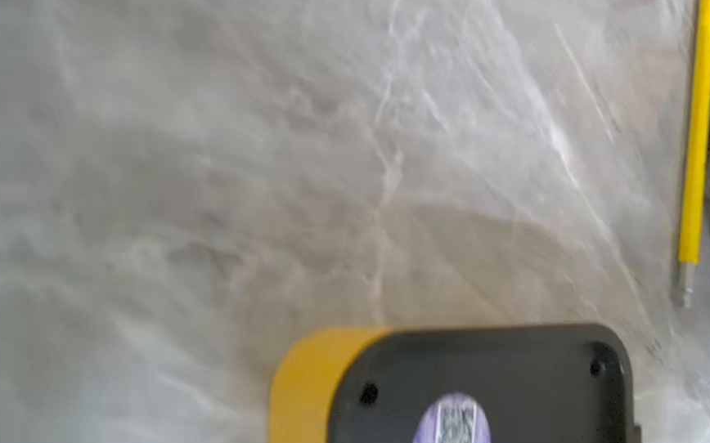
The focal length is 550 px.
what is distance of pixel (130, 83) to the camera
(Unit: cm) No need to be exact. about 15 cm
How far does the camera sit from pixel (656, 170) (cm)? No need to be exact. about 23 cm
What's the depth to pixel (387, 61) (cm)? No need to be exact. about 18 cm
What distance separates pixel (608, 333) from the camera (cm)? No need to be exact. about 15 cm
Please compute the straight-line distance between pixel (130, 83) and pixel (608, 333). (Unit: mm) about 139 mm
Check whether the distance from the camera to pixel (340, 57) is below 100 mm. no
